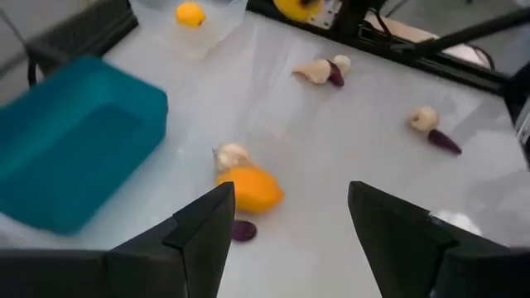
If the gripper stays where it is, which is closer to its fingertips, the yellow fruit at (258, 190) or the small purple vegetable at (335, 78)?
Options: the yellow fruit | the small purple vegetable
the yellow fruit
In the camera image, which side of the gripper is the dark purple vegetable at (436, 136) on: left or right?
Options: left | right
right
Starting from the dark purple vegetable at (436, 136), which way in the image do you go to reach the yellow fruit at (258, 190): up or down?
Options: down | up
down
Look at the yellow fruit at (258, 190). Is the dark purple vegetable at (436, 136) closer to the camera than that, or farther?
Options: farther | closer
farther
